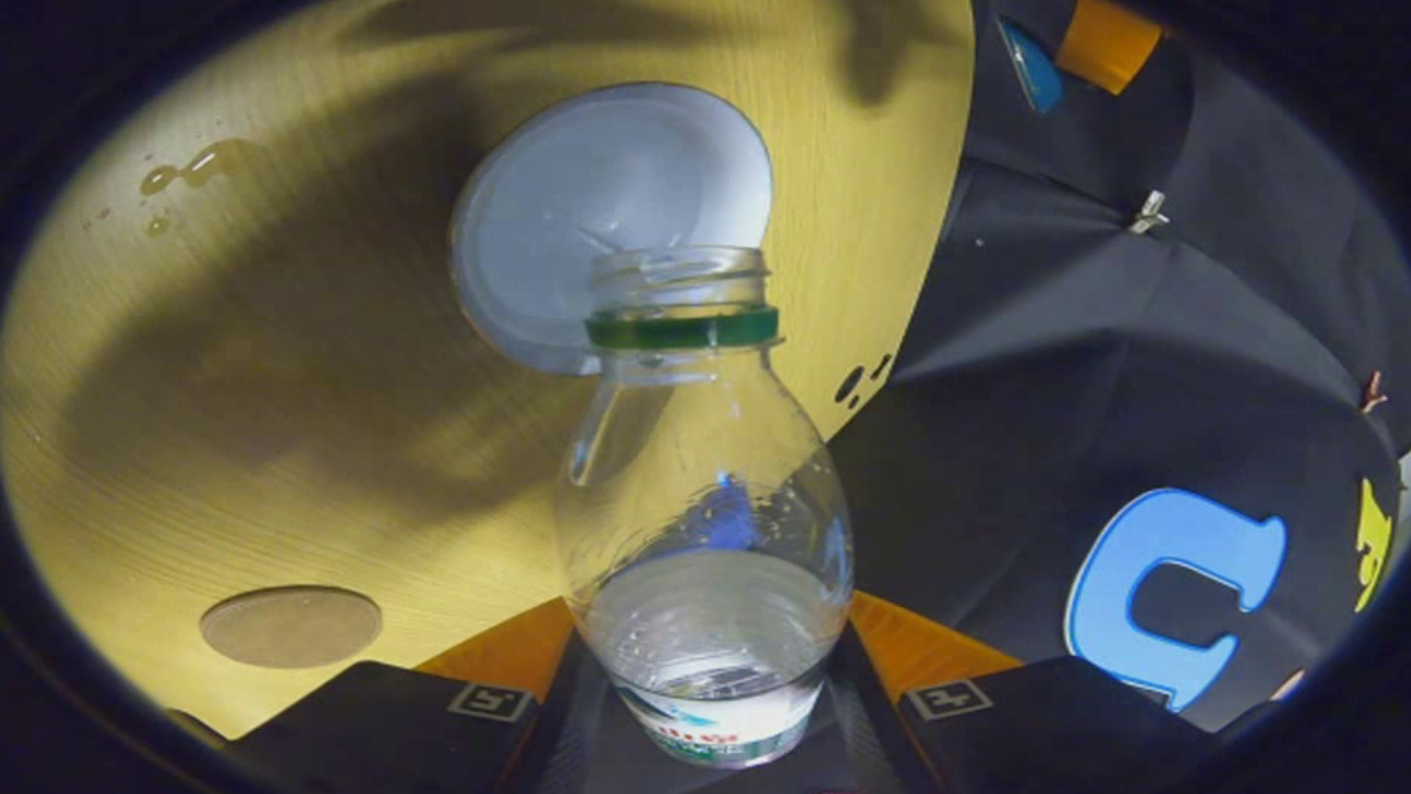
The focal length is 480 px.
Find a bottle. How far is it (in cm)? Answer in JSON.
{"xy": [701, 501], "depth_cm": 8.5}
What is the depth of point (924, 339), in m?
0.56
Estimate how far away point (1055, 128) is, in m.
0.42
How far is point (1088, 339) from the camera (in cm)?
42.0
